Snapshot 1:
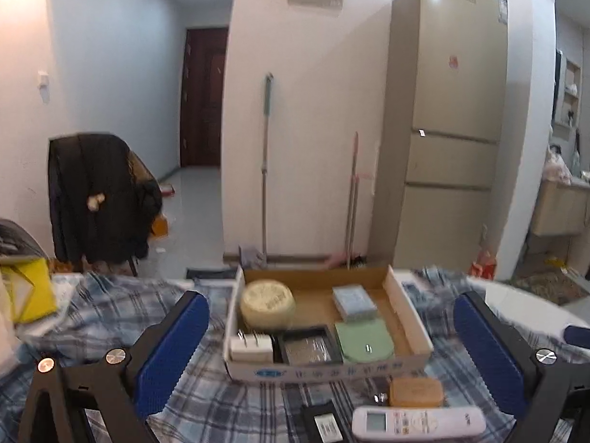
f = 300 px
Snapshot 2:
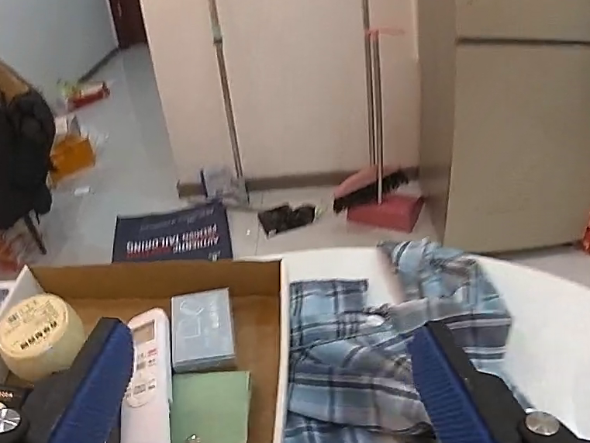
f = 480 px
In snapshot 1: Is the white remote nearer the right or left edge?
right
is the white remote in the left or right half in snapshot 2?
left
